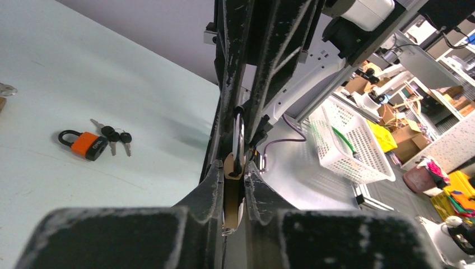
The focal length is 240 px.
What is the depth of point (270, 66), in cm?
12.3
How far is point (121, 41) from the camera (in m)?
0.670
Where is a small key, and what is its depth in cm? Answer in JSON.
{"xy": [126, 137], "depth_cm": 47.4}
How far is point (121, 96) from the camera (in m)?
0.545
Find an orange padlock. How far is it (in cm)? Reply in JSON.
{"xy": [89, 145], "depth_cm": 41.1}
